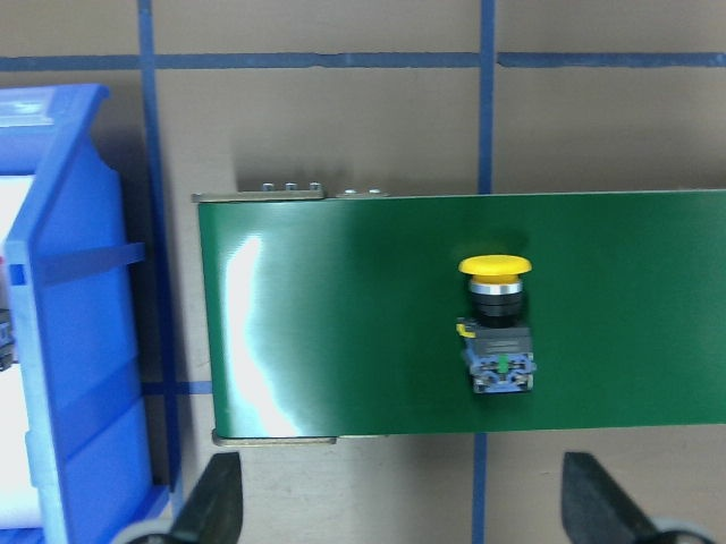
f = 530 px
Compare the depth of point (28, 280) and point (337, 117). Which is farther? Point (337, 117).
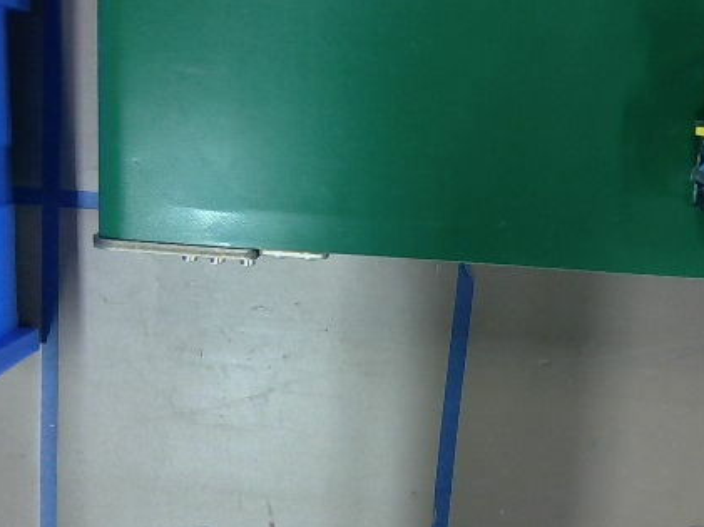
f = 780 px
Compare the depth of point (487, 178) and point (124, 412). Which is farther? Point (124, 412).
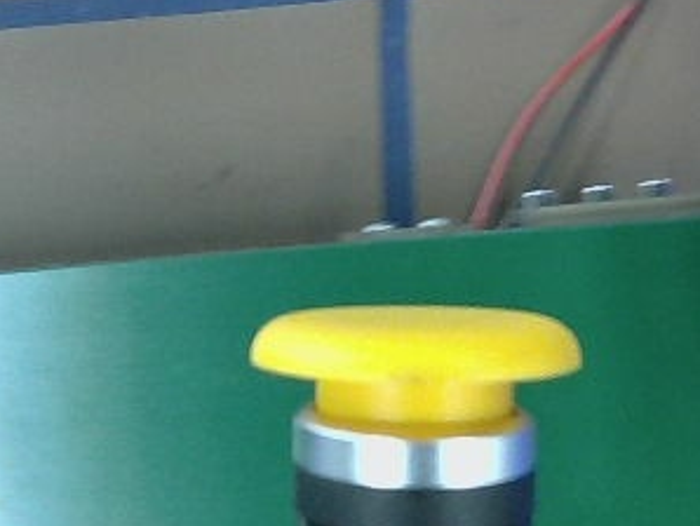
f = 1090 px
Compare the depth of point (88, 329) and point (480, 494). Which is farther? Point (88, 329).
